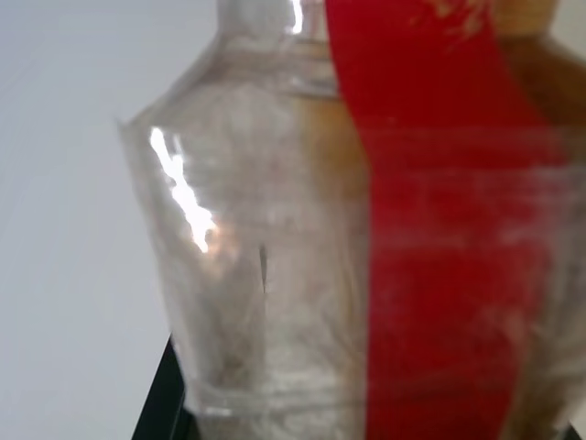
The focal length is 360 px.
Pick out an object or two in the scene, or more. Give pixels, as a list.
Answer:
- bottle (385, 229)

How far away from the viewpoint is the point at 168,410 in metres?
0.065

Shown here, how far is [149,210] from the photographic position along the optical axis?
19.5 centimetres
